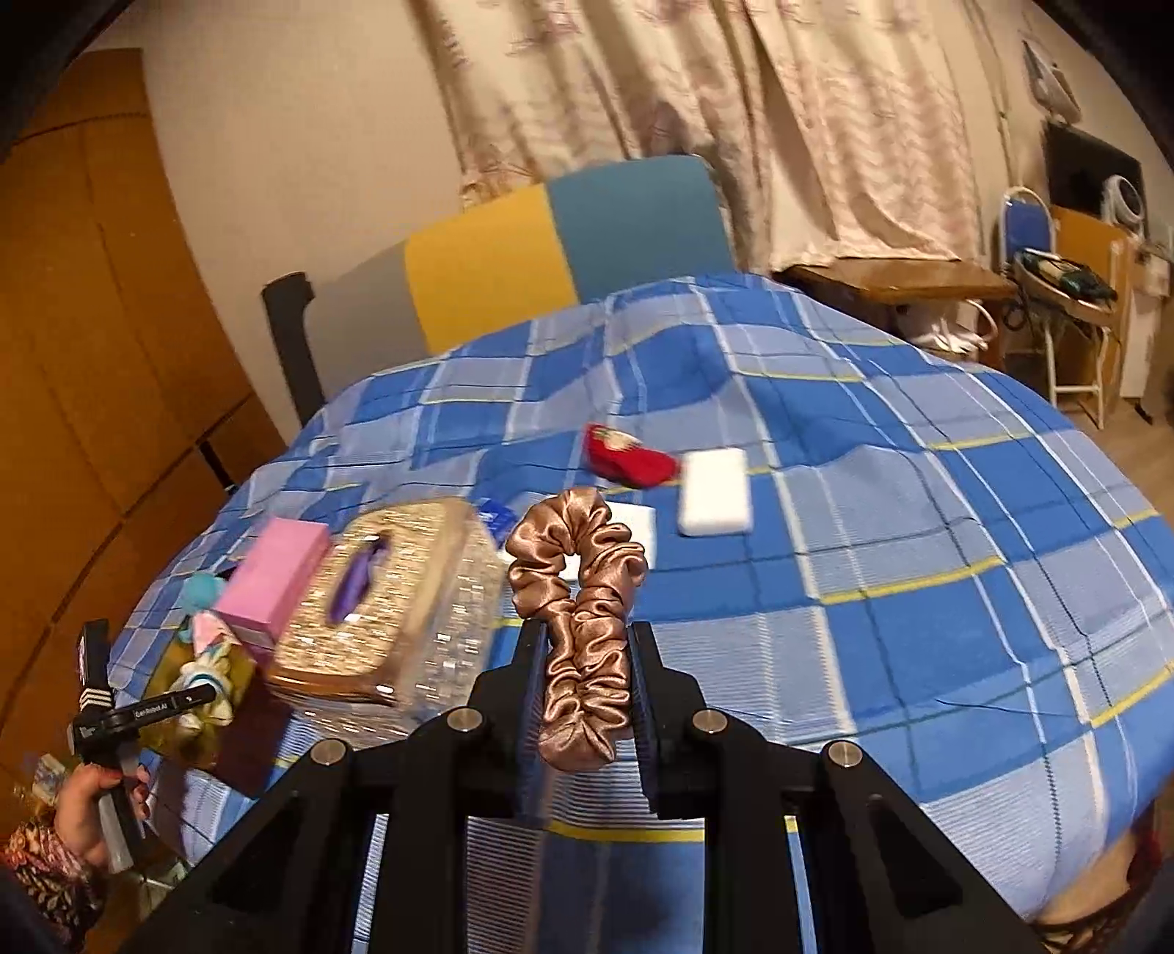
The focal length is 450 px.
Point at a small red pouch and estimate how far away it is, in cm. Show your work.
Location: (632, 459)
Edges: (619, 484), (637, 440)
Size in the image = √((637 - 619)² + (484 - 440)²) = 48 px
True size ≈ 4.7 cm
Depth = focal length × true size / size in the image = 450 × 4.7 / 48 = 44.1 cm
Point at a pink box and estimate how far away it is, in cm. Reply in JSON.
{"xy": [283, 573], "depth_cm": 27.1}
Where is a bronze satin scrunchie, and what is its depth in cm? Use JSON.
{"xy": [580, 624], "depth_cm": 11.5}
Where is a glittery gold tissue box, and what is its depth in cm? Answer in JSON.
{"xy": [382, 602], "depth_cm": 24.4}
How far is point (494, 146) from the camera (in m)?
0.87
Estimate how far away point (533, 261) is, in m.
0.91
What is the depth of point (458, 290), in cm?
95.1
